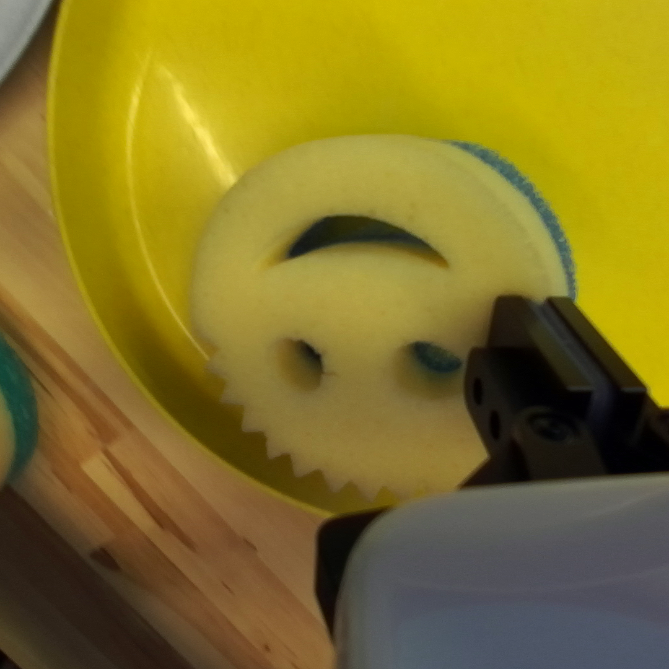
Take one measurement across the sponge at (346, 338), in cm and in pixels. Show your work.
True size ≈ 9.5 cm
Edge pixels: (282, 454), (456, 142)
Size in the image = √((456 - 282)² + (454 - 142)²) = 357 px
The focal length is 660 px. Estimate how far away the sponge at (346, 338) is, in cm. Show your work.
Depth = focal length × true size / size in the image = 660 × 9.5 / 357 = 17.6 cm
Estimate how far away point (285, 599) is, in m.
0.29
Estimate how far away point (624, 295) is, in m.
0.21
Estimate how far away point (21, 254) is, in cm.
24.9
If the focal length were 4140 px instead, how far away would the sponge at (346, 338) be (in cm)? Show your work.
Depth = focal length × true size / size in the image = 4140 × 9.5 / 357 = 110.2 cm
